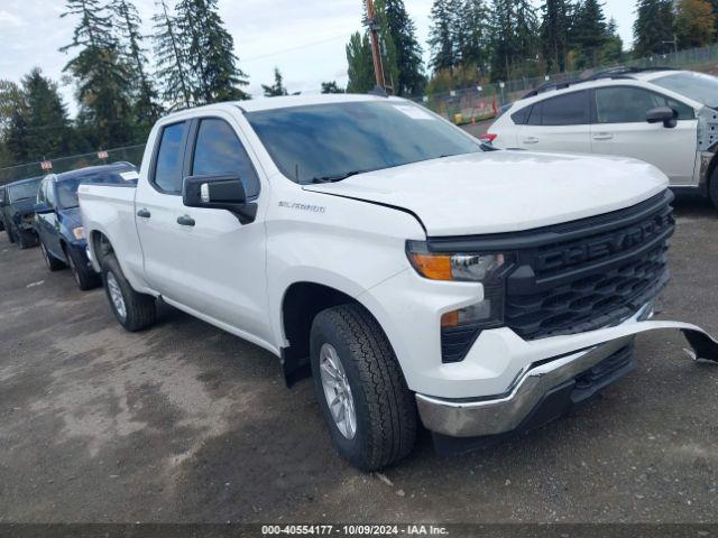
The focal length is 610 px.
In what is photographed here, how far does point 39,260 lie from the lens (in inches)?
530

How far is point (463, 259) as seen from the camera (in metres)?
2.48

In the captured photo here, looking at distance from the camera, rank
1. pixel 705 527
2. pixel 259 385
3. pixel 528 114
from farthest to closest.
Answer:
pixel 528 114 > pixel 259 385 > pixel 705 527

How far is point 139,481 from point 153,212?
7.14 ft

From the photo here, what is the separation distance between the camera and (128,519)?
3.12 meters

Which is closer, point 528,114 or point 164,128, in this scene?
point 164,128

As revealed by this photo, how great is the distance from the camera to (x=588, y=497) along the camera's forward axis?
275cm

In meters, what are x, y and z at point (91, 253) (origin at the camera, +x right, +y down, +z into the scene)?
(-2.94, -0.17, 6.65)

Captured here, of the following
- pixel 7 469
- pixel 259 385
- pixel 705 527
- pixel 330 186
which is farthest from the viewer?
pixel 259 385

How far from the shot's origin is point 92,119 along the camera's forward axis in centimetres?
5472

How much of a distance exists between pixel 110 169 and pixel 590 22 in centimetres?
8079

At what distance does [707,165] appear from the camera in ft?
21.8

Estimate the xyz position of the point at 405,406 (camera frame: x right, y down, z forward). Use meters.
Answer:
(0.22, 0.65, 2.86)

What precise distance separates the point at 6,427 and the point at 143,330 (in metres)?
1.95

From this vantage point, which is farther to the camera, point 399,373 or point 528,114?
point 528,114

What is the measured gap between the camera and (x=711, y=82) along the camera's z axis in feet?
24.3

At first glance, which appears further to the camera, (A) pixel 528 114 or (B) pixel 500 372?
(A) pixel 528 114

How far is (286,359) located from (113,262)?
3306mm

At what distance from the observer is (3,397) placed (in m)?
5.13

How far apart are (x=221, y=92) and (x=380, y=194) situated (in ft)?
181

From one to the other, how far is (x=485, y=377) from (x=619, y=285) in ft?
2.88

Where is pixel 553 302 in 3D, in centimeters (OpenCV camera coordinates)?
(84, 14, 261)

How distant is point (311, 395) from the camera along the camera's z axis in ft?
13.9
